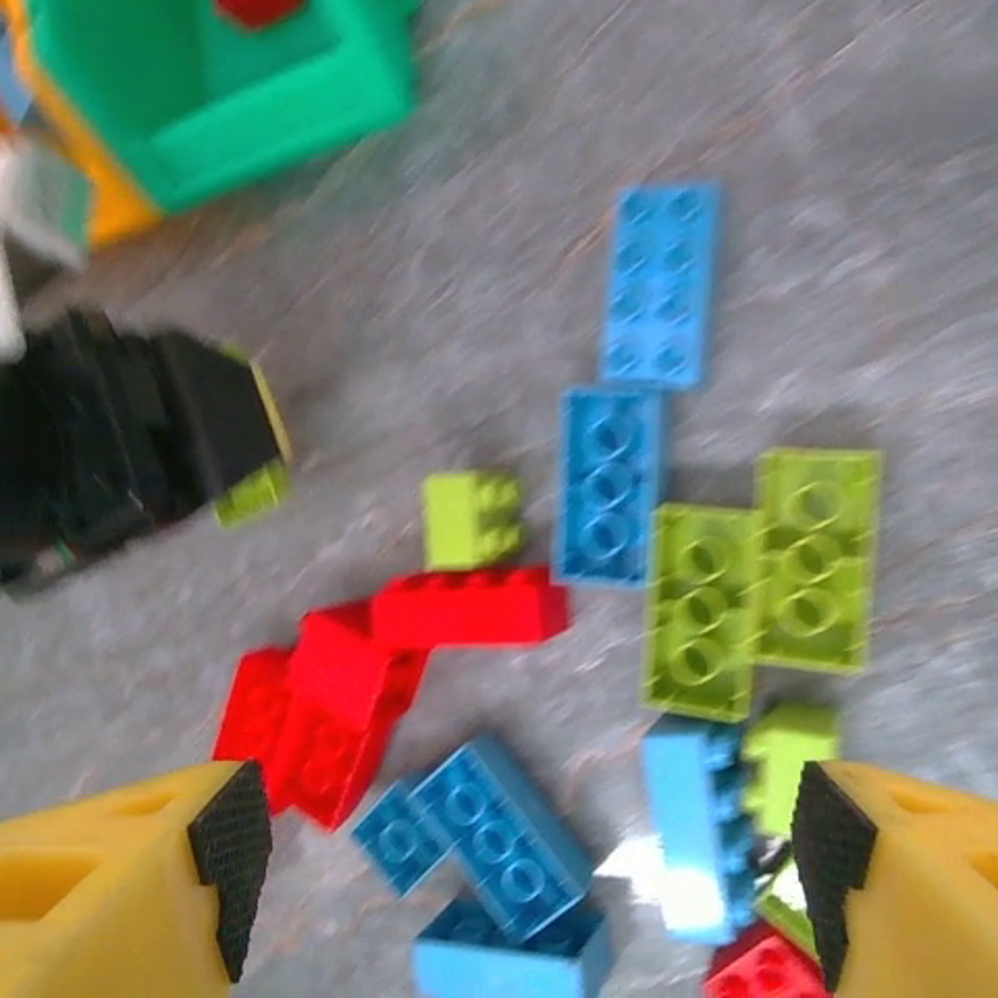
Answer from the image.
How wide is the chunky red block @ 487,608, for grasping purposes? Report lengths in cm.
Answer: 2.5 cm.
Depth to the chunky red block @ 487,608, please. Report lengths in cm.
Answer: 27.2 cm.
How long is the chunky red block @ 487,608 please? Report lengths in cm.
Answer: 7.0 cm.
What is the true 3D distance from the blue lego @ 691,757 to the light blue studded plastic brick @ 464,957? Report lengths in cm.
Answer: 11.2 cm.
